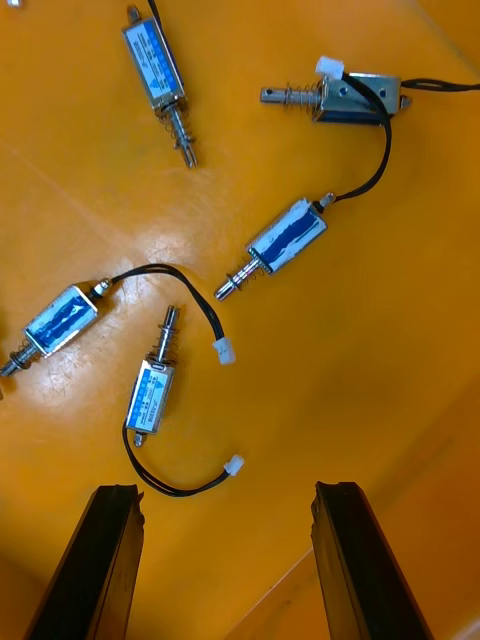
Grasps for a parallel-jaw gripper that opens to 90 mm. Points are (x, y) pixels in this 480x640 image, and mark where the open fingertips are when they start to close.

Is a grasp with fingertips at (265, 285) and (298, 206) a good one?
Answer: No

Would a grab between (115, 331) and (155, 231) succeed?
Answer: No

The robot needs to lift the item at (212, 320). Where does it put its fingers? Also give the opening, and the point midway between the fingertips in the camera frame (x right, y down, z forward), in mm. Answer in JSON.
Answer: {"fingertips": [[155, 321], [247, 274]], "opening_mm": 42, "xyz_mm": [-12, -5, 161]}

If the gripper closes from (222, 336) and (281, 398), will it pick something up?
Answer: No

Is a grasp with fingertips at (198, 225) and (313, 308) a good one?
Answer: Yes

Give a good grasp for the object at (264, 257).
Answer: [[241, 213], [302, 282]]

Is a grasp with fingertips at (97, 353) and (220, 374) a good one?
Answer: No

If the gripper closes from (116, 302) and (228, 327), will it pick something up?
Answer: No

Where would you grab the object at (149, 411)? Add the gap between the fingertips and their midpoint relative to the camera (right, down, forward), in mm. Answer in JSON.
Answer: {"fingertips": [[122, 362], [191, 396]], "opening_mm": 33, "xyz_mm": [-32, 30, 170]}

